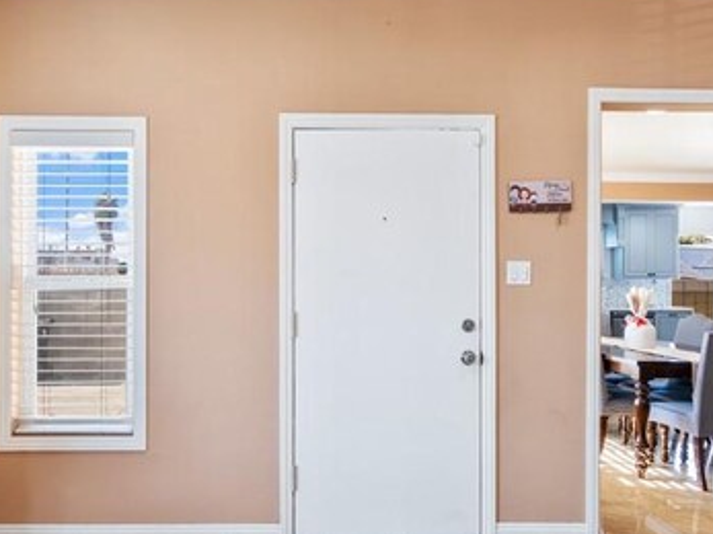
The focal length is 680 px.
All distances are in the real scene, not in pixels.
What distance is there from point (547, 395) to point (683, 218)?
7497 millimetres

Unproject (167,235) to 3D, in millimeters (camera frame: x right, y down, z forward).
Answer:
(-895, -149, 3185)

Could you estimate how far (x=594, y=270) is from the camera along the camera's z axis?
333 cm

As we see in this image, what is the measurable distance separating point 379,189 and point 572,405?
1380 millimetres

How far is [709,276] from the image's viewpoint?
32.1ft

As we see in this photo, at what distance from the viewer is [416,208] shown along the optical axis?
3.25 meters

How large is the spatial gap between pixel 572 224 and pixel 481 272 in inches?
19.3

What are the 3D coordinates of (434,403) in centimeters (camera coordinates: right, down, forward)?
(37, 65, 325)

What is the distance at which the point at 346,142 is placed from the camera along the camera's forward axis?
3237mm

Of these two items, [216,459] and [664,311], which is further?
[664,311]

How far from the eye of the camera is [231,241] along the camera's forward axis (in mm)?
3211

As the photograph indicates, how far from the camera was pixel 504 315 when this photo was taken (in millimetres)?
3285

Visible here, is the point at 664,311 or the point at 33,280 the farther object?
the point at 664,311

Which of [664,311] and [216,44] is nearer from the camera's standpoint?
[216,44]

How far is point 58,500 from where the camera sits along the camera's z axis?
10.3ft

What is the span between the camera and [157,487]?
3.16 m

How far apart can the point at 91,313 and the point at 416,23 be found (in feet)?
6.78

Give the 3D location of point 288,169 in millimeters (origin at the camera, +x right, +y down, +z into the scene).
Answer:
(-323, -458, 3212)

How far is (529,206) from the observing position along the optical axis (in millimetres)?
3294

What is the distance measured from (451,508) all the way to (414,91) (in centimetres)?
199

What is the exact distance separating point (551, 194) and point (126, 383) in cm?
220
